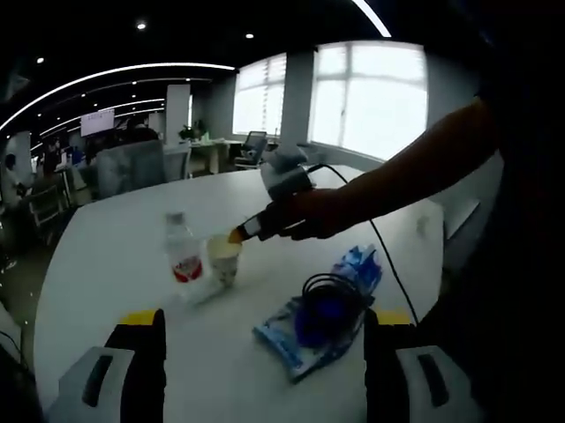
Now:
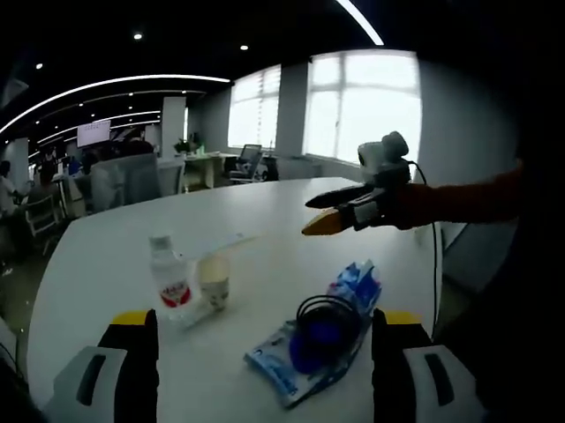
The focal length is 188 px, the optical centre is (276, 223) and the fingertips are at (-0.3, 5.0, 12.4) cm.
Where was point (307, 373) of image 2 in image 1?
[312, 348]
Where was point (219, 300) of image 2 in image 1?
[228, 277]
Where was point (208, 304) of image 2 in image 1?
[218, 281]
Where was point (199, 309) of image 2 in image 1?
[209, 286]
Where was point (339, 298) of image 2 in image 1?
[343, 277]
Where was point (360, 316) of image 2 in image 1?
[362, 296]
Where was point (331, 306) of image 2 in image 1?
[335, 284]
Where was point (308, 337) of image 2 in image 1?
[313, 313]
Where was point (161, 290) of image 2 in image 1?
[174, 265]
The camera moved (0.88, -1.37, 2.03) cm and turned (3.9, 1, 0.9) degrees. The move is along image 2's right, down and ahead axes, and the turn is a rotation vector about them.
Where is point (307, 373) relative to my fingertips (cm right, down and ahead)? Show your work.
In image 1: (312, 348)
Lens distortion: too large to triangulate
Depth: about 20.8 cm
Right of the camera: about 4.7 cm
Down from the camera: about 22.3 cm
Offset = (right, down, depth) - fingertips = (4.7, 22.3, 20.8) - (-0.3, 5.0, 12.4) = (5.0, 17.3, 8.4) cm
If I closed now, would that point be between the fingertips? no
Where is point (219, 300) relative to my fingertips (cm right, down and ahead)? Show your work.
In image 1: (228, 277)
Lens distortion: small
Without the rotation = (228, 277) rotated by (-3.9, -1, -0.9) degrees = (224, 292)
Disparity in y = 292 - 300 = -8 px, too small to triangulate
Depth: about 30.5 cm
Right of the camera: about -10.2 cm
Down from the camera: about 14.0 cm
Offset = (right, down, depth) - fingertips = (-10.2, 14.0, 30.5) - (-0.3, 5.0, 12.4) = (-9.9, 9.0, 18.1) cm
If I closed now, would that point be between the fingertips? no
